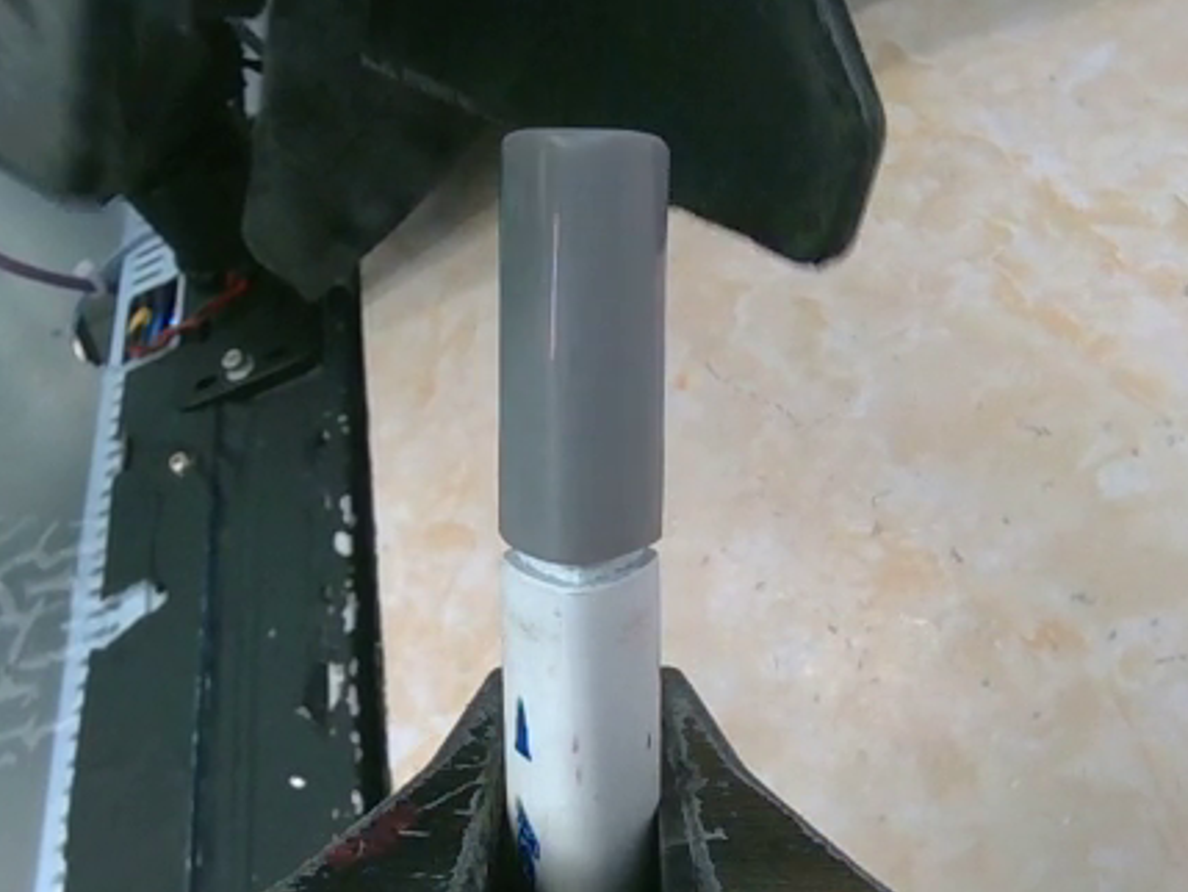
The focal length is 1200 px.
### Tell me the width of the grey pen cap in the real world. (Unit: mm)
I'd estimate 12 mm.

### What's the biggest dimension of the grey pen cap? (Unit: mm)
Around 31 mm, longest side.

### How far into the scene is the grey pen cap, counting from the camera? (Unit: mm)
Looks like 84 mm.

